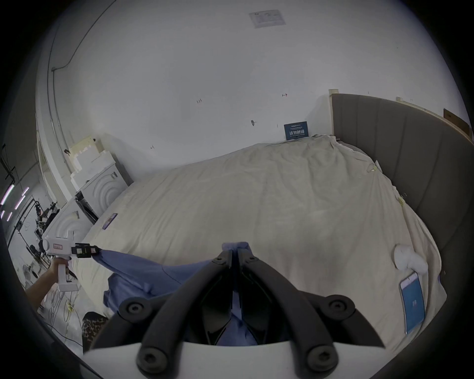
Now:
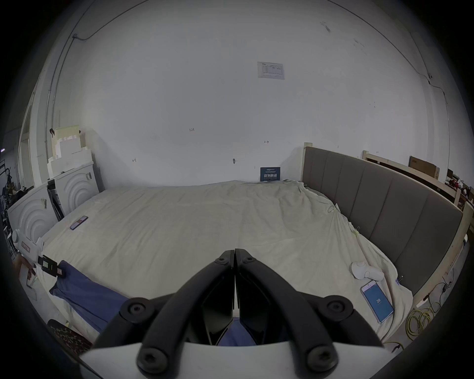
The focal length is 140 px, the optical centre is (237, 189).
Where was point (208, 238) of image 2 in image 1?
[224, 216]
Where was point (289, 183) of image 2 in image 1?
[319, 139]
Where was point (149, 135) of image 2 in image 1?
[158, 119]
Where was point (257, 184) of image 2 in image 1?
[282, 144]
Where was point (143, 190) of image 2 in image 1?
[166, 173]
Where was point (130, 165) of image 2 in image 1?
[149, 153]
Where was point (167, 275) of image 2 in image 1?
[181, 263]
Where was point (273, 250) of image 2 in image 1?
[299, 226]
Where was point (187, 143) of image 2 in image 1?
[198, 116]
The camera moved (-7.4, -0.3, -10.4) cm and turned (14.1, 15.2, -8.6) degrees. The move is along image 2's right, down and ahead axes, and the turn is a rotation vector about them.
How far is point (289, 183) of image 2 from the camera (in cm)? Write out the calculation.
Match in image 1: (319, 139)
Lens distortion: too large to triangulate
Depth ≈ 106.5 cm
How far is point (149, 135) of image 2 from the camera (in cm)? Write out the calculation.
Match in image 1: (158, 119)
Lens distortion: too large to triangulate
Depth ≈ 104.6 cm
